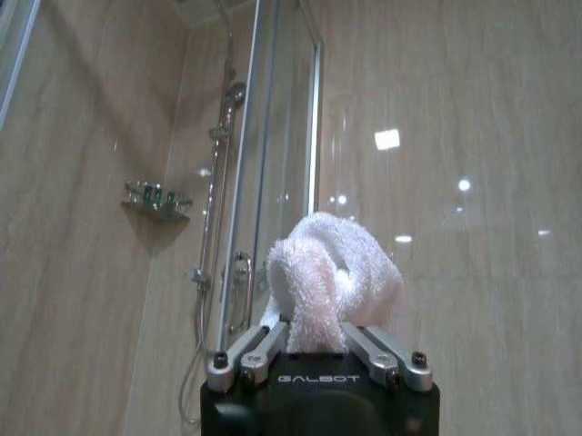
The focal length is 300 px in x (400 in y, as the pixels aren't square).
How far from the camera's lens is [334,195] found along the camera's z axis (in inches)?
47.78

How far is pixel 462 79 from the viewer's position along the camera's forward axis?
1.127 m

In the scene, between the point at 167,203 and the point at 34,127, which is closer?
the point at 34,127

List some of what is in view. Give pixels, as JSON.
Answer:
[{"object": "towel", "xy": [331, 277]}]

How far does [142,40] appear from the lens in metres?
1.521

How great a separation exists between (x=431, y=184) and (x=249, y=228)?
68.6 cm

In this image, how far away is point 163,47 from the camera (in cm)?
163.9

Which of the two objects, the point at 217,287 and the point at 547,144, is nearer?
the point at 547,144

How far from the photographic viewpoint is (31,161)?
1.060m

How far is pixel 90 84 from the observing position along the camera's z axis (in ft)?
4.182

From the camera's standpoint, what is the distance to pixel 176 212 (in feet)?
4.807

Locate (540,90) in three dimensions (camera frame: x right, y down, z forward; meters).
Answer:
(0.844, -0.340, 1.019)

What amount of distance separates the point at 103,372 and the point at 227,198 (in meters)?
0.778

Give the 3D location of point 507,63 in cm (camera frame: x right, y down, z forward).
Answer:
(77.5, -43.5, 107.8)

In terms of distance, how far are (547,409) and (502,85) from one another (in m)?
0.801

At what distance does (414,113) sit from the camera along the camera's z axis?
1167 millimetres

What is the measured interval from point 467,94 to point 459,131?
0.119 meters

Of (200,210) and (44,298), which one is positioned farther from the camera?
(200,210)
